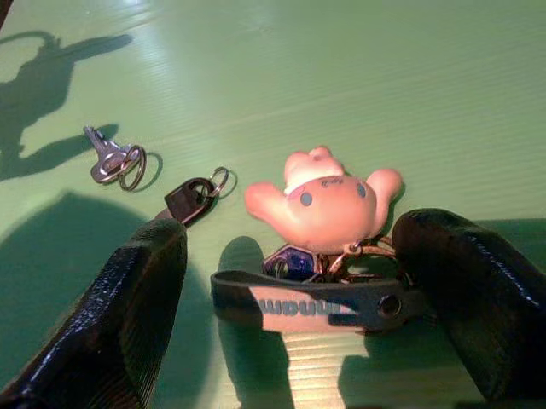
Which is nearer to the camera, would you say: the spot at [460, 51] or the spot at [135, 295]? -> the spot at [135, 295]
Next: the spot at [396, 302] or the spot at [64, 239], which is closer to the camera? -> the spot at [396, 302]
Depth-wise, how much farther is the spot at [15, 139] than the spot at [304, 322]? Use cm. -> around 12.2 cm
